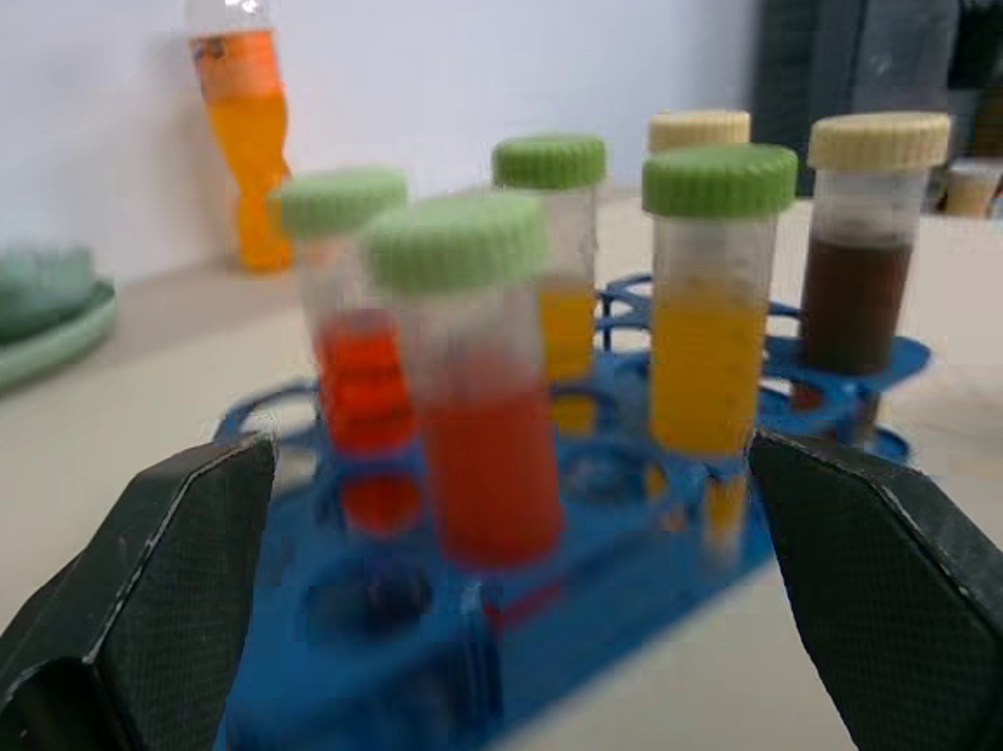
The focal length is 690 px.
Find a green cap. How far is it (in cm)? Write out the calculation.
Location: (722, 179)
Opposite edges: (642, 181), (795, 181)
Size in the image = 795 − 642 = 153 px
Actual size ≈ 3.4 cm
Distance = focal length × actual size ÷ size in the image = 690 × 3.4 ÷ 153 = 15.3 cm
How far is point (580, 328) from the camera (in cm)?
22.3
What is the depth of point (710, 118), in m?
0.23
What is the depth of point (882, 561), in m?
0.07
